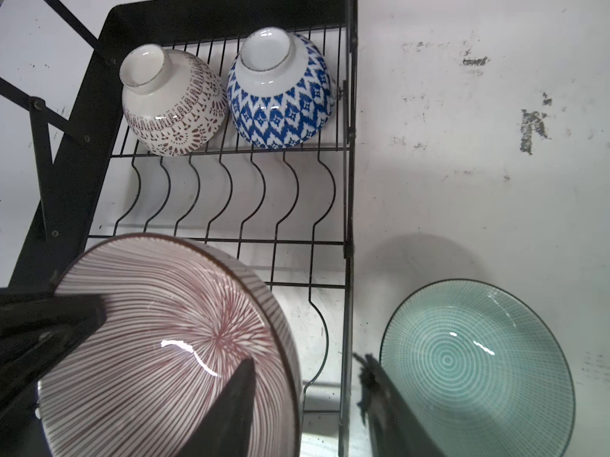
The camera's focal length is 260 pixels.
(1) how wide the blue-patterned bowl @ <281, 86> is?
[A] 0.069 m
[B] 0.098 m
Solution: B
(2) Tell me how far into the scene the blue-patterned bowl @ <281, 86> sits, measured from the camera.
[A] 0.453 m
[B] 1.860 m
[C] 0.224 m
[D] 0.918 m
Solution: C
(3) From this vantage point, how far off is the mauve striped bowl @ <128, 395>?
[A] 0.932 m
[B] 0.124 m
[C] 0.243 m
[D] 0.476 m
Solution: B
